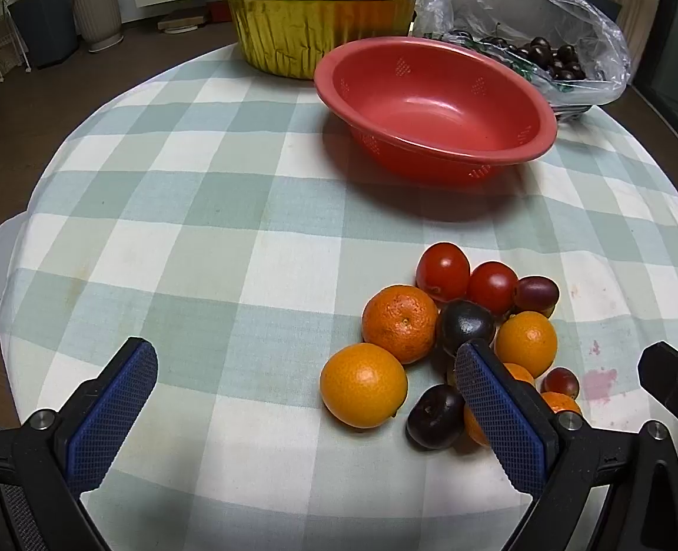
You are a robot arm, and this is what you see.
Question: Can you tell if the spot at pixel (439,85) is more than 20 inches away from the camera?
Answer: no

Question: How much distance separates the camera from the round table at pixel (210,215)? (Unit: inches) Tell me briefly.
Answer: It's 9.1 inches away.

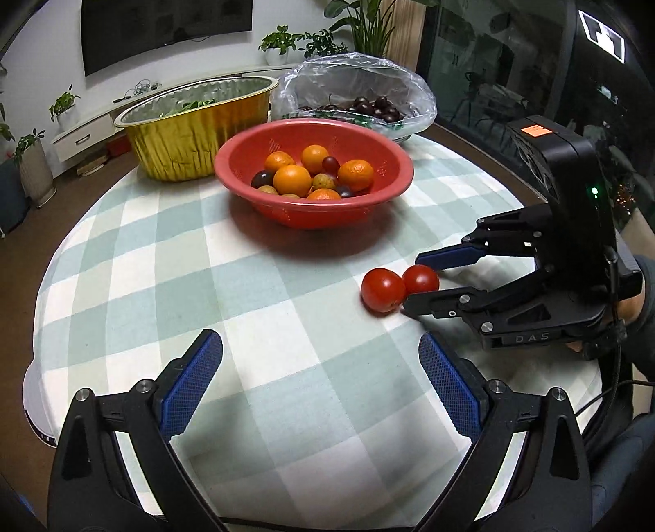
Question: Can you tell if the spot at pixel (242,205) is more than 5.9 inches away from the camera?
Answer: yes

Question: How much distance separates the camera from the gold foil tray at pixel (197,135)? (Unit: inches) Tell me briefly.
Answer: It's 9.2 inches away.

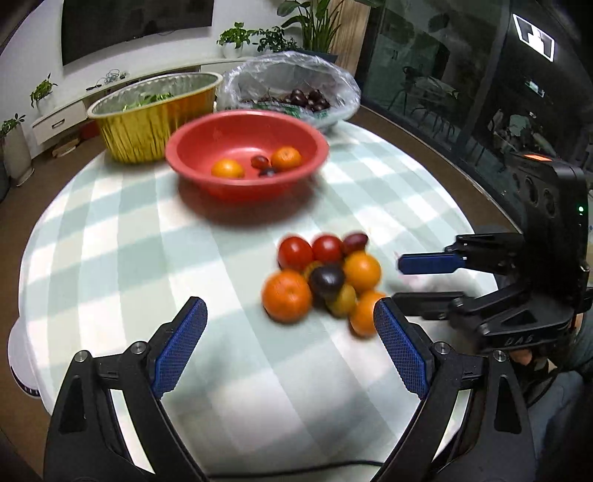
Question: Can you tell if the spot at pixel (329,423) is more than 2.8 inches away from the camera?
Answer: yes

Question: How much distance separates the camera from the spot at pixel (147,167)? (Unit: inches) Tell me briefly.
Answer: It's 11.1 inches away.

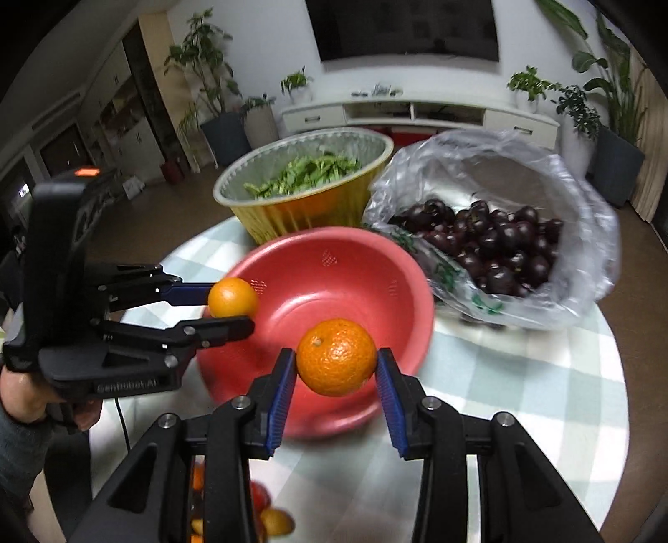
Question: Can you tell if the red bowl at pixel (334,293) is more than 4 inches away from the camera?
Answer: yes

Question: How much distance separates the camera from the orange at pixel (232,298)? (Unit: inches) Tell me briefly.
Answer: It's 6.5 inches away.

